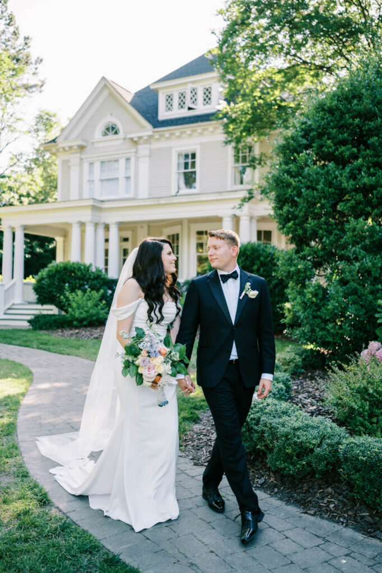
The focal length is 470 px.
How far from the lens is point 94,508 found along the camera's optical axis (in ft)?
12.4

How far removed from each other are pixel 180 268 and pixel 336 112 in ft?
46.0

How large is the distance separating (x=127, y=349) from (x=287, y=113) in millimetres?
12053

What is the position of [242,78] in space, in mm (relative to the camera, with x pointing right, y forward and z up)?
(1602, 14797, 6506)

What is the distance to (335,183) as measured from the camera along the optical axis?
272 inches

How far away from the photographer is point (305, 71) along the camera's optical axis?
1437cm

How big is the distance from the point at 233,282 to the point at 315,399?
9.50ft

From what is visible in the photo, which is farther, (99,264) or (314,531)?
(99,264)

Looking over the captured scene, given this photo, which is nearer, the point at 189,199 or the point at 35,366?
the point at 35,366

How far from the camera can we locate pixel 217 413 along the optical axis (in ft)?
11.8

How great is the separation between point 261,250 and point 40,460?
9.44 m

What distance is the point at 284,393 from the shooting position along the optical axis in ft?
18.6

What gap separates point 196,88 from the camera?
68.3 ft

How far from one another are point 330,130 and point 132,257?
446 cm

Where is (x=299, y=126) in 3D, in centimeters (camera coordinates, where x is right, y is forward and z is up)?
(172, 750, 254)

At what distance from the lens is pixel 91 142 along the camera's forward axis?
22.0 metres

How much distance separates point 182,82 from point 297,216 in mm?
15772

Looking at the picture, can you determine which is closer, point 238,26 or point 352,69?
point 352,69

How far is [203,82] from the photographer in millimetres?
20562

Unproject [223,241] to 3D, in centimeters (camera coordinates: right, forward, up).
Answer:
(26, 376, 36)

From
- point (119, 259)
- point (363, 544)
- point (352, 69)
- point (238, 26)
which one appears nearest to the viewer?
point (363, 544)

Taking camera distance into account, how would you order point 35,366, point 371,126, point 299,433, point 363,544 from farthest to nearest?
point 35,366 > point 371,126 > point 299,433 > point 363,544

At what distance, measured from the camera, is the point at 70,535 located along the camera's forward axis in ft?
10.8
